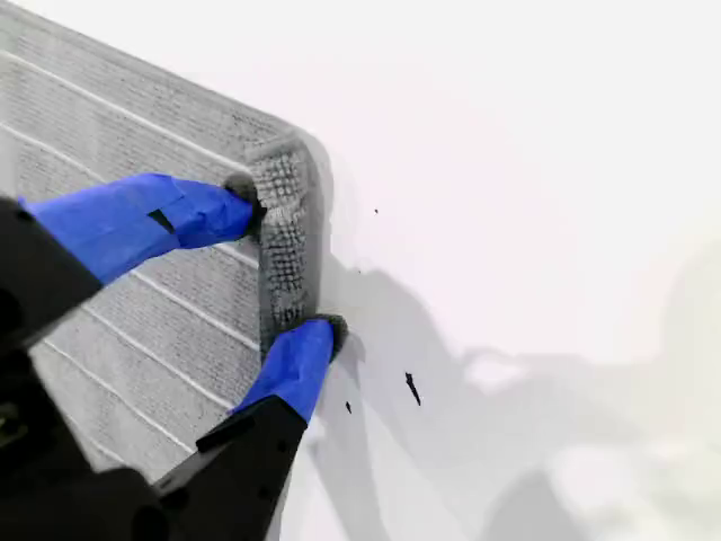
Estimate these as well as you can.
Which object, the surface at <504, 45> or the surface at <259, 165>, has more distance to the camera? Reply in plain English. The surface at <259, 165> sits farther back.
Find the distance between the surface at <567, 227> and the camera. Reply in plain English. I'd say 11.1 centimetres.
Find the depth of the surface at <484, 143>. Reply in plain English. The camera is 11.7 centimetres from the surface at <484, 143>.
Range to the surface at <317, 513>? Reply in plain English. Somewhere near 16.0 centimetres.
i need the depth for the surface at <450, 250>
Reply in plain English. The camera is 12.5 centimetres from the surface at <450, 250>.
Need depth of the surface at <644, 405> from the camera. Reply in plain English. The camera is 11.0 centimetres from the surface at <644, 405>.
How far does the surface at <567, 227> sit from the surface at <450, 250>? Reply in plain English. Straight line: 2.7 centimetres.
